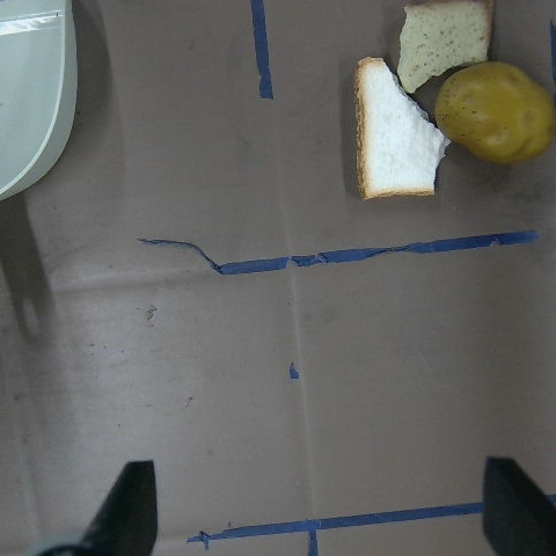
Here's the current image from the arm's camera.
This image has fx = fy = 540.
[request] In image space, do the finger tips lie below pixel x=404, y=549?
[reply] No
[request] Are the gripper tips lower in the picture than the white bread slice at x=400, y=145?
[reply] Yes
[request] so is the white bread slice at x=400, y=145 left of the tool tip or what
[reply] No
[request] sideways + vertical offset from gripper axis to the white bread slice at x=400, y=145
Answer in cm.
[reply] right 8, up 13
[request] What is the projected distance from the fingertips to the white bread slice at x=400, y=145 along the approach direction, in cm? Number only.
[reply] 28
